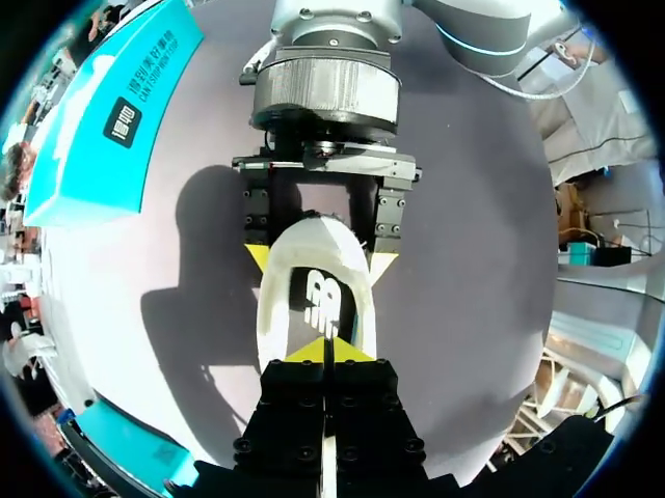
The insole at 321,301 vs the point at 297,196: is the first one nearer the camera? Return a boolean.
true
how far the point at 201,216 from the insole at 321,301
In cm, please.
15.9 centimetres
depth check: the point at 201,216 beyond the point at 321,321? Return a boolean.
true
From this vantage point, how far off is the point at 403,380 in cm?
21.7 centimetres
